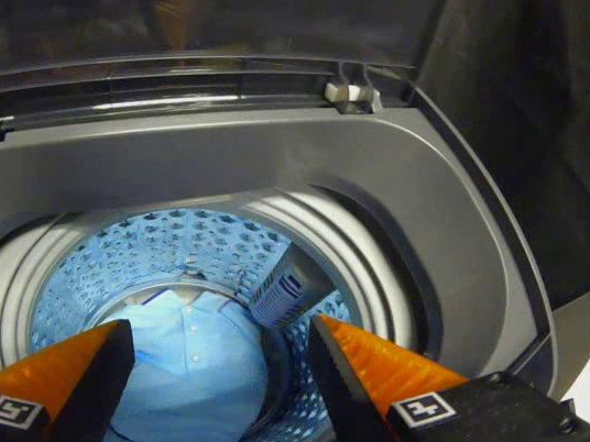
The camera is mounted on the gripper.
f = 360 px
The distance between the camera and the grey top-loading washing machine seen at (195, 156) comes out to seven inches.
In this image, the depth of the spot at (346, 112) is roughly eight inches.
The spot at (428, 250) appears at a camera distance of nine inches.
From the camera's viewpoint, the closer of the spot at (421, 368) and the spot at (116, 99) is the spot at (421, 368).
